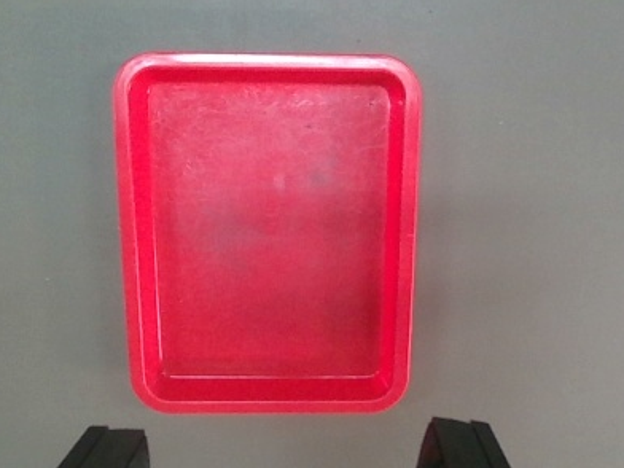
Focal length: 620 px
In camera coordinates, the red tray @ (268,167) has a depth of 57 cm.
Edge to edge, the red tray @ (268,167) spans 26 cm.
